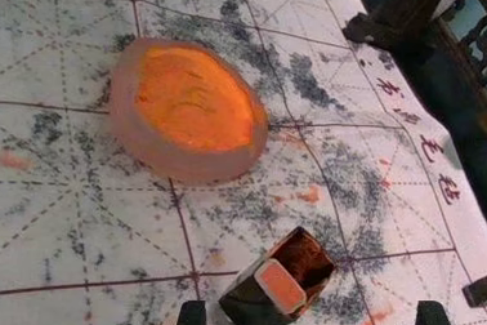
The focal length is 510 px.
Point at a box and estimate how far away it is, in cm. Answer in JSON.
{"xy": [272, 292], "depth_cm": 18.8}
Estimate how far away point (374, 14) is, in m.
0.448
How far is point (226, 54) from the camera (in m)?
0.357
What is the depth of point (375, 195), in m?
0.336
